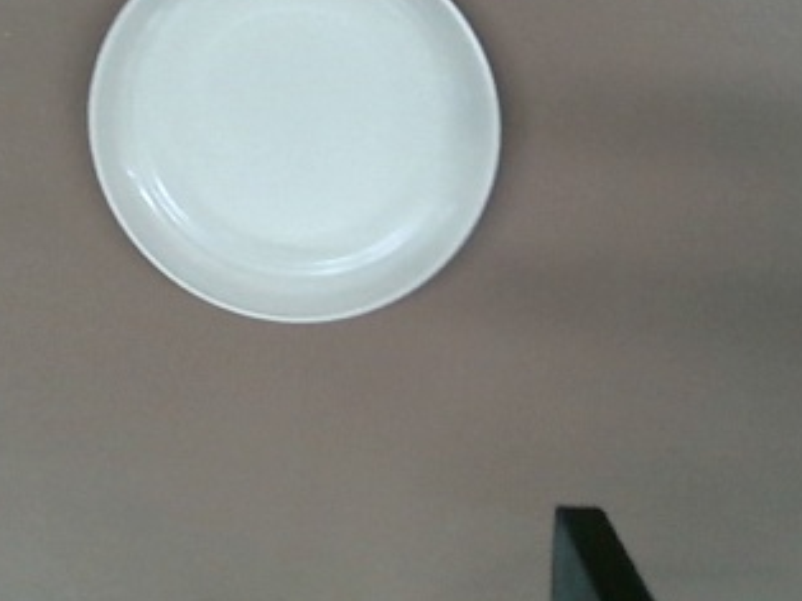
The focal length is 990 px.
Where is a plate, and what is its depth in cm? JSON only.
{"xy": [294, 115], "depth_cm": 49.7}
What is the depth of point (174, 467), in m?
0.571
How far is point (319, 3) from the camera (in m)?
0.477
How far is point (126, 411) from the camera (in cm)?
56.1
